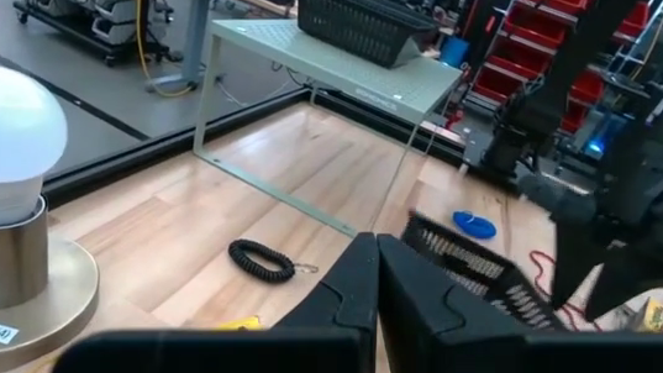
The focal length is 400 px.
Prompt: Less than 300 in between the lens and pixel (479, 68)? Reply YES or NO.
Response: YES.

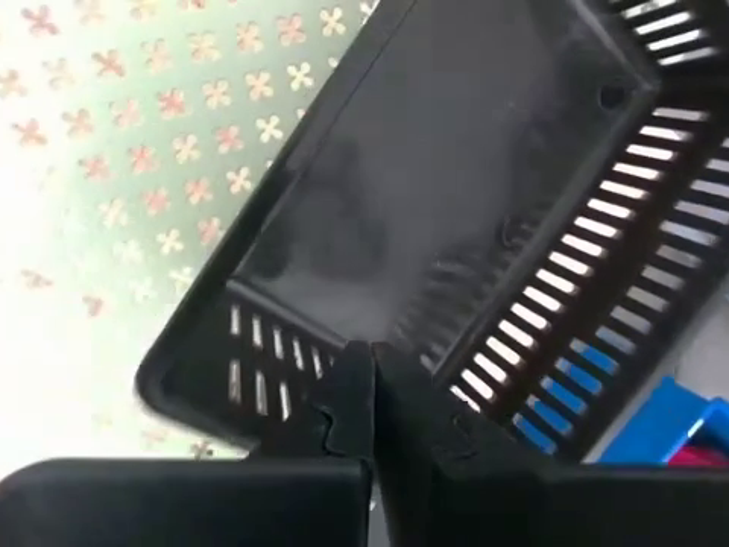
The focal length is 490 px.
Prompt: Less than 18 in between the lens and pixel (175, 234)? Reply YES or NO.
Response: YES.

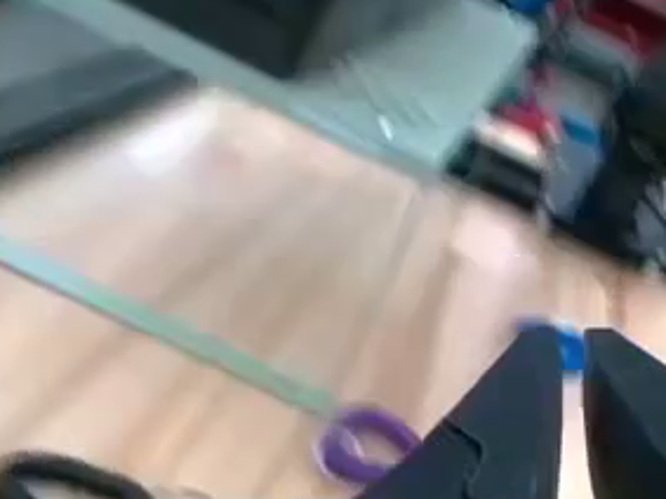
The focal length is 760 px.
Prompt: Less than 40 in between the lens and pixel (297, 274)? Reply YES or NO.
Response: YES.

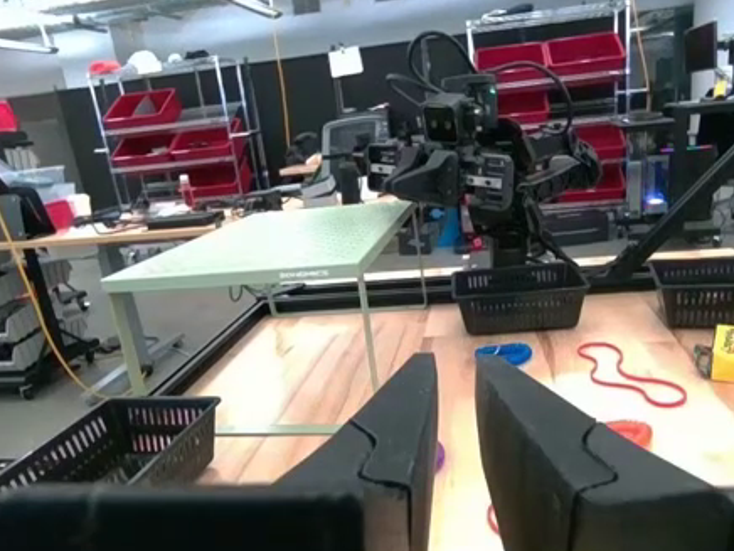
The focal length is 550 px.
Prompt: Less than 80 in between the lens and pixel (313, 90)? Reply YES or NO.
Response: NO.

